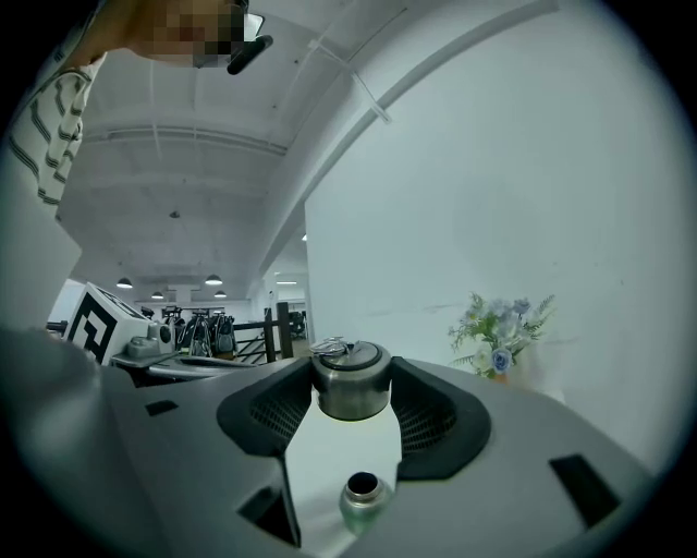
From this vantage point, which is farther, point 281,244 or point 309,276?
point 281,244

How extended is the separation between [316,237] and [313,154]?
0.853 m

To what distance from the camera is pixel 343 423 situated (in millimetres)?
393

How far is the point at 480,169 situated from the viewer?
0.391 meters

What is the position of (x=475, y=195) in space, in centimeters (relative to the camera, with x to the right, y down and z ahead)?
(40.6, -26.6, 41.9)

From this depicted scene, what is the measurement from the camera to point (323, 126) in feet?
3.966

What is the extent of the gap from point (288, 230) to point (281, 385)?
2.289 m

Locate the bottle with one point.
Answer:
(362, 495)

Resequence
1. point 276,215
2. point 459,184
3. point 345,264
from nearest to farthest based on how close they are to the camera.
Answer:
point 459,184 < point 345,264 < point 276,215

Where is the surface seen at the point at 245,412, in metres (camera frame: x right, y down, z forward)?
(-0.039, 0.051, 0.046)

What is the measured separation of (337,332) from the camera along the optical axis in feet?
3.437

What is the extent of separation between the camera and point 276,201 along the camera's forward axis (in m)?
2.384

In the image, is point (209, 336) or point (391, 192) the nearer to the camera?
point (391, 192)

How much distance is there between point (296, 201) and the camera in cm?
155.8

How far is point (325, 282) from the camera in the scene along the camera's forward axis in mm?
1183

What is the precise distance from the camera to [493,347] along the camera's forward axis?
223 mm

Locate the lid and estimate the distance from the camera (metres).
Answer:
[351, 381], 0.088 metres

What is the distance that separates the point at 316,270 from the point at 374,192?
0.756 metres

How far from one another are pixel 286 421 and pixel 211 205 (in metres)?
4.366
